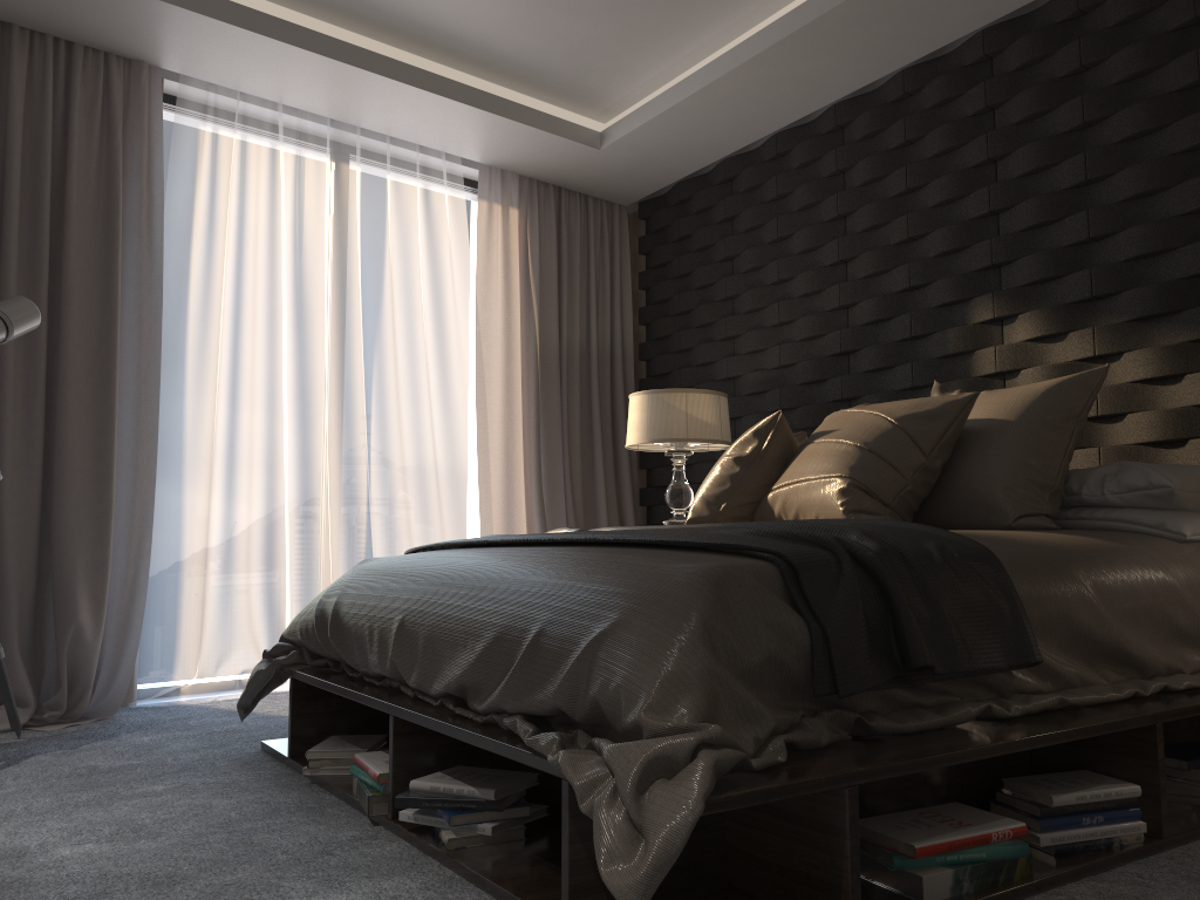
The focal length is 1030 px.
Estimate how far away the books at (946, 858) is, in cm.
178.6
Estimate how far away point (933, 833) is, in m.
1.78
